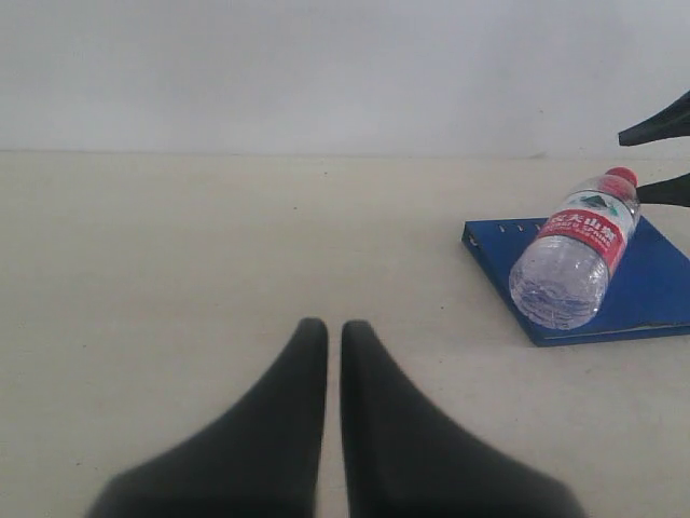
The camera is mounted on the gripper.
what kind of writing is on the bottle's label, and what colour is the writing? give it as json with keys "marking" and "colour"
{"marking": "chinese characters", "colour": "white"}
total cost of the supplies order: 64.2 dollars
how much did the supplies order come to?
the supplies order came to 64.2 dollars.
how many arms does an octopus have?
eight arms
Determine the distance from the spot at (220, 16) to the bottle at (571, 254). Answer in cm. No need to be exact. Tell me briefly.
About 45 cm apart.
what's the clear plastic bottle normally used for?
it's normally used for holding drinking water.
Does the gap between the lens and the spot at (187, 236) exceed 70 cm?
No
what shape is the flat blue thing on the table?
flat and rectangular
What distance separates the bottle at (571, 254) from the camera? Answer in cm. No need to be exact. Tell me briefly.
It's about 33 cm away.
